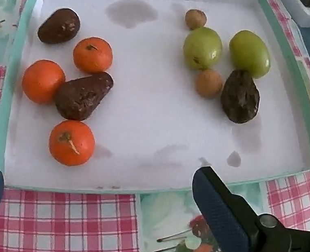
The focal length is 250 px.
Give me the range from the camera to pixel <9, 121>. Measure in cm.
18.6 cm
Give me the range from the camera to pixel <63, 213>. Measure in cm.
18.4 cm
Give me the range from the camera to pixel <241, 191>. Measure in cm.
21.4 cm
